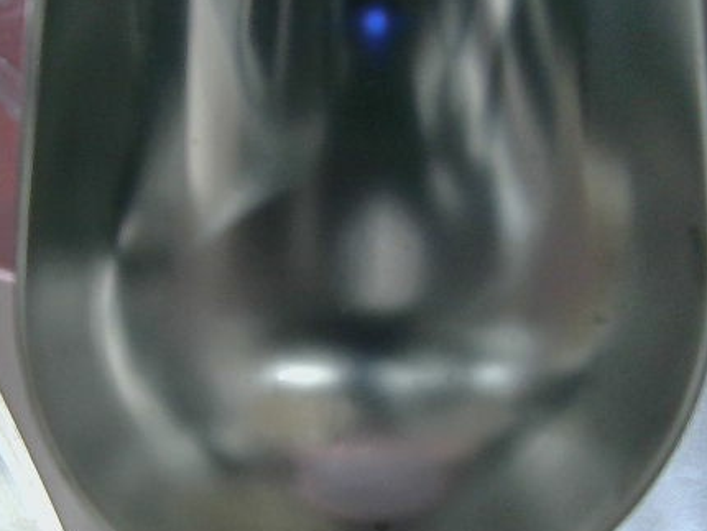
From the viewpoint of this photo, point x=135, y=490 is 11 centimetres away.
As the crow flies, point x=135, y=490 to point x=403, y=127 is 7 centimetres.
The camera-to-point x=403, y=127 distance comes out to 12 centimetres.
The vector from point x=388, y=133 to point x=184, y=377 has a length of 5 centimetres.
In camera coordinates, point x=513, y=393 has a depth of 12 centimetres.
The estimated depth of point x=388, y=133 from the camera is 12 centimetres.
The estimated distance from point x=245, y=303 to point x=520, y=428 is 5 centimetres.
